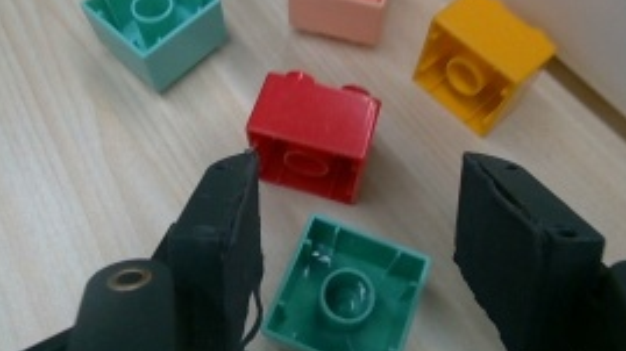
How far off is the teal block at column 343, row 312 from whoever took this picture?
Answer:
Approximately 12.5 centimetres
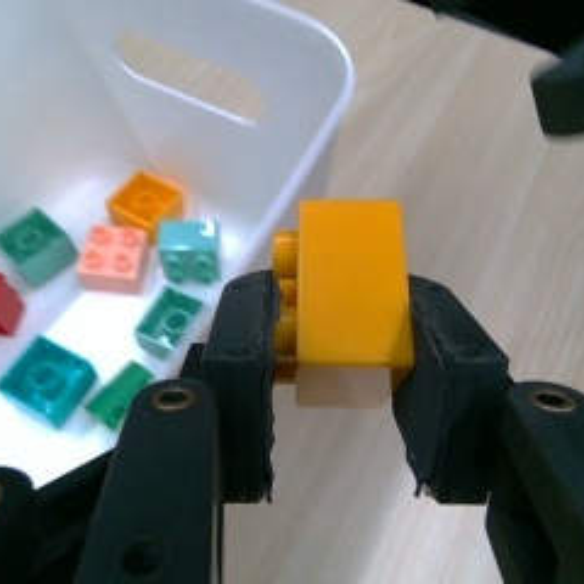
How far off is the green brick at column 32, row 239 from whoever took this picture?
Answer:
Approximately 29.1 centimetres
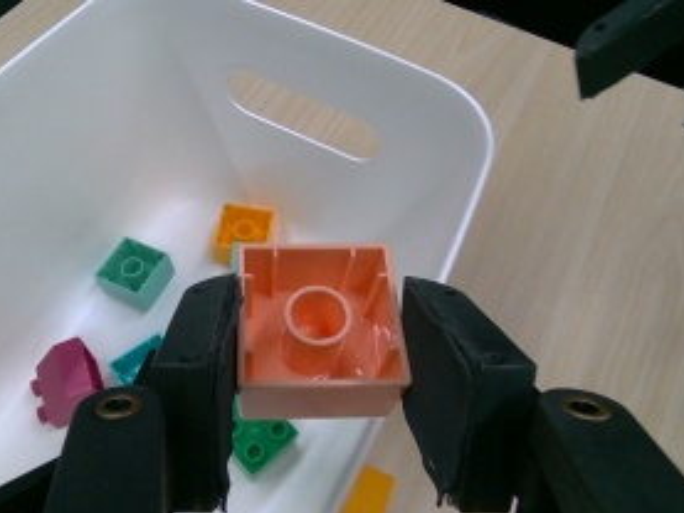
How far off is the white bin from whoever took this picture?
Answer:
Approximately 27.3 centimetres
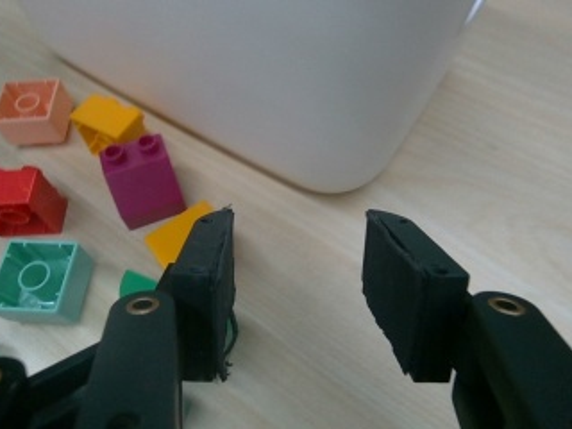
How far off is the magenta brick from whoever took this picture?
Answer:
Approximately 18.5 centimetres
